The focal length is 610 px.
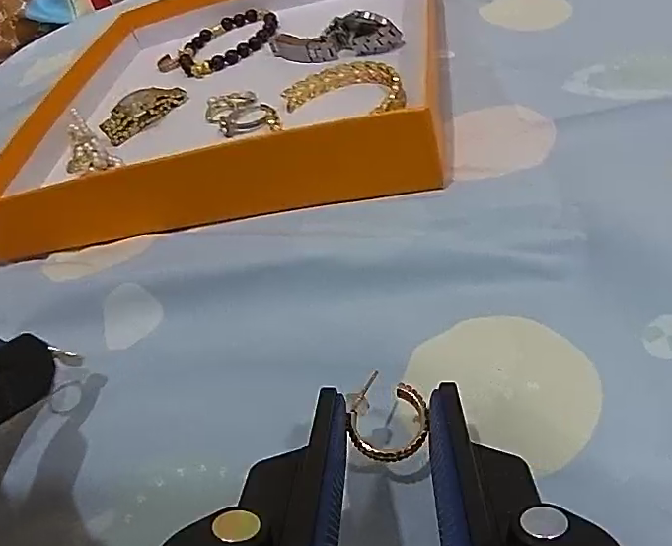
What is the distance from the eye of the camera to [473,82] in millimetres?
237

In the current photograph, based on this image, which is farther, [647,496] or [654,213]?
[654,213]

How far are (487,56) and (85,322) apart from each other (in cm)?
19.7

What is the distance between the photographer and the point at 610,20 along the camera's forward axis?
24.9cm

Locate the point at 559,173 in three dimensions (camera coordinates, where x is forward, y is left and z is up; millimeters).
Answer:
(186, -71, 32)

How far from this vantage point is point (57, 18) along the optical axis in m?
0.54

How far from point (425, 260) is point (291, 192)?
0.06 meters

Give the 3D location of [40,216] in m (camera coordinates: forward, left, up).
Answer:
(0.224, 0.118, 0.022)

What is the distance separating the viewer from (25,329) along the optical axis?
211 millimetres

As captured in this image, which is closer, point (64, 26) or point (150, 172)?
point (150, 172)

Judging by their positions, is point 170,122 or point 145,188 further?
point 170,122

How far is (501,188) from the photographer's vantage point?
7.41 inches

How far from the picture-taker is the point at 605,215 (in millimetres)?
168

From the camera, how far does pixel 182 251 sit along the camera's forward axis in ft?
0.69

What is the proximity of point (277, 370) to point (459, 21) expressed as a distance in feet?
0.68

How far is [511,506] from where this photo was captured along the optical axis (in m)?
0.08

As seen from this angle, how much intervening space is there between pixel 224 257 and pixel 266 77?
0.13 meters

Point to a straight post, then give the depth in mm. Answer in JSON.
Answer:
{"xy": [366, 388], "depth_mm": 152}
